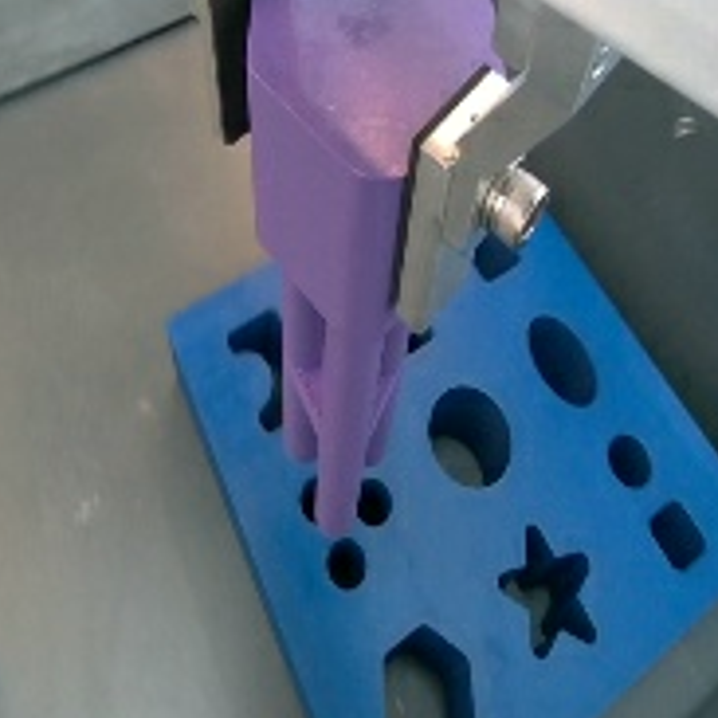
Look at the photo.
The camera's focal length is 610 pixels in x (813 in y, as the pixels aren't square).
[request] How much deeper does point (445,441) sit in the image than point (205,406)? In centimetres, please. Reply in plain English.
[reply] About 5.9cm.
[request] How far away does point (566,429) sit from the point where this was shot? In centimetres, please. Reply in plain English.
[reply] Its depth is about 33.1cm.
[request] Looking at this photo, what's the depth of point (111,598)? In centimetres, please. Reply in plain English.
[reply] That's 31.9cm.
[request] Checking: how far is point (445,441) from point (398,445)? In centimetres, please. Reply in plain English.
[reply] That's roughly 6.1cm.
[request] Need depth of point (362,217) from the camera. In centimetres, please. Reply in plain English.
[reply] Roughly 11.7cm.
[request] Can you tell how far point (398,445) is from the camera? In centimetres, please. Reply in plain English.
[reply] Around 31.7cm.
